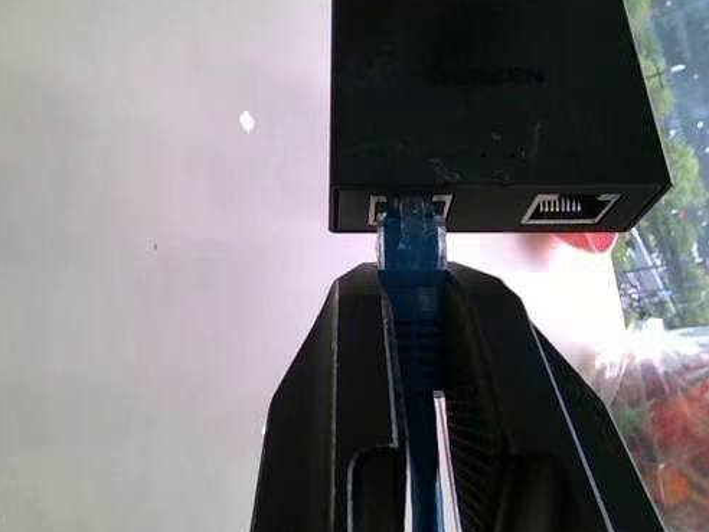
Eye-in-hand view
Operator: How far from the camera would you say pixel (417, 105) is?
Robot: 3.7 in.
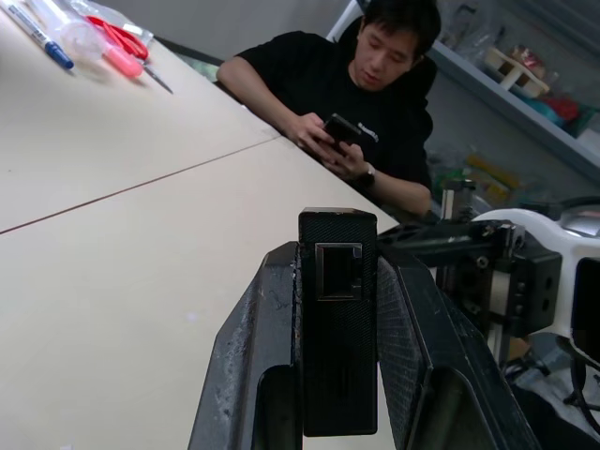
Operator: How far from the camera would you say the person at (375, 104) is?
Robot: 38.6 in.
